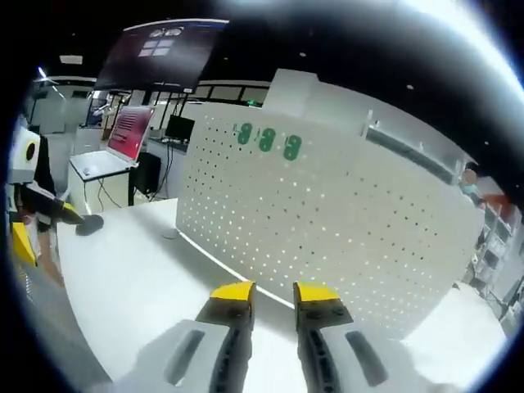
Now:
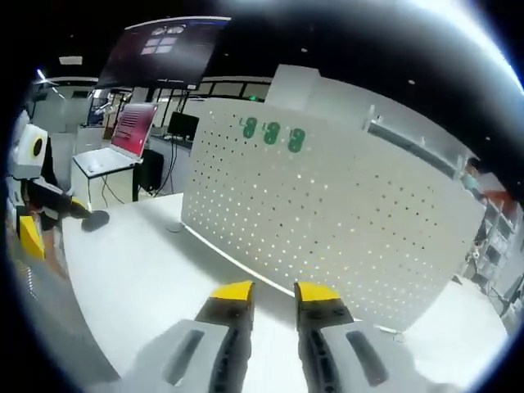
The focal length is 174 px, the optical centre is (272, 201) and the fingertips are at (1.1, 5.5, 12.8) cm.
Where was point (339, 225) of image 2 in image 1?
[336, 235]
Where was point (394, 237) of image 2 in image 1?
[393, 247]
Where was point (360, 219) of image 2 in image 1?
[358, 229]
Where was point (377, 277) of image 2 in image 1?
[375, 287]
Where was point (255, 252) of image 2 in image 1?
[250, 261]
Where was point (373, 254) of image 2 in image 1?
[371, 265]
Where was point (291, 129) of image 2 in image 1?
[286, 136]
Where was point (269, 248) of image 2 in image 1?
[264, 258]
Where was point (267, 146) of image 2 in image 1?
[262, 153]
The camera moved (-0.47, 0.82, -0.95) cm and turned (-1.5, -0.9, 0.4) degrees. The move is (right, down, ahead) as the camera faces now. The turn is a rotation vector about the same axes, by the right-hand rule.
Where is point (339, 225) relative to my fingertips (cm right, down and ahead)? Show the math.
In image 1: (336, 235)
Lens distortion: small
With the camera's turn undone = (336, 235) rotated by (1.5, 0.9, -0.4) degrees = (339, 230)
Parallax in y = 230 - 225 = 5 px, too small to triangulate
Depth ≈ 29.2 cm
Right of the camera ≈ 12.0 cm
Down from the camera ≈ 4.4 cm
From the fingertips = (right, down, depth) - fingertips = (12.0, 4.4, 29.2) - (1.1, 5.5, 12.8) = (10.9, -1.1, 16.4) cm
Would the fingertips close on that exact spot? no
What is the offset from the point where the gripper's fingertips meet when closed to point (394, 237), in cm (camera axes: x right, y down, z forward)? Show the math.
In image 1: (393, 247)
Lens distortion: too large to triangulate
Depth ≈ 25.1 cm
Right of the camera ≈ 21.9 cm
Down from the camera ≈ 6.5 cm
From the fingertips = (right, down, depth) - fingertips = (21.9, 6.5, 25.1) - (1.1, 5.5, 12.8) = (20.8, 1.0, 12.3) cm
Would the fingertips close on that exact spot? no
